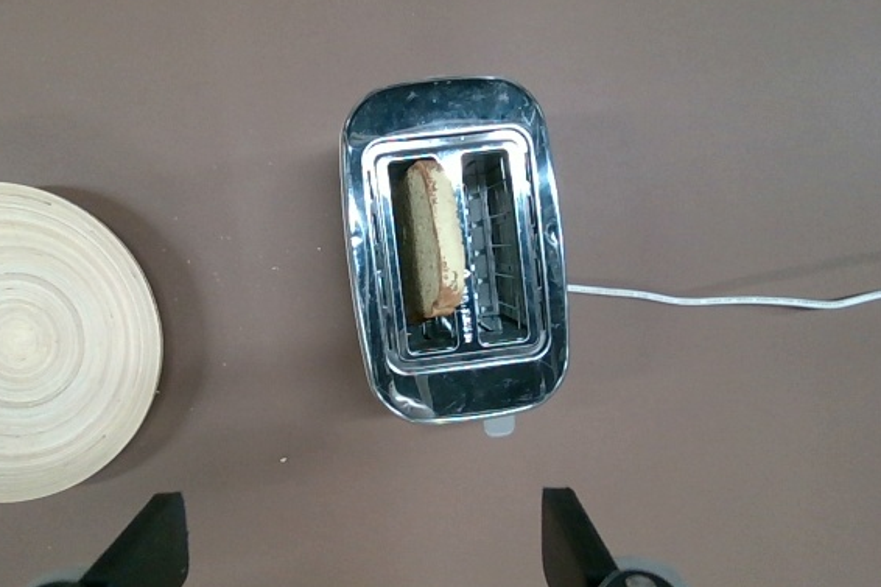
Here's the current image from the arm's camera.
(1) Looking at the image, how far left or right of the fingertips is the bread? Use mm. A rough figure will do.
Solution: Right: 30 mm
(2) Using the camera on my hand, how far up or down is the bread from where I point? Use mm. A rough figure will do.
Solution: Up: 59 mm
(3) how far in front of the tool tip is the bread, along the approach
Use mm. A rough figure will do.
Solution: Roughly 257 mm
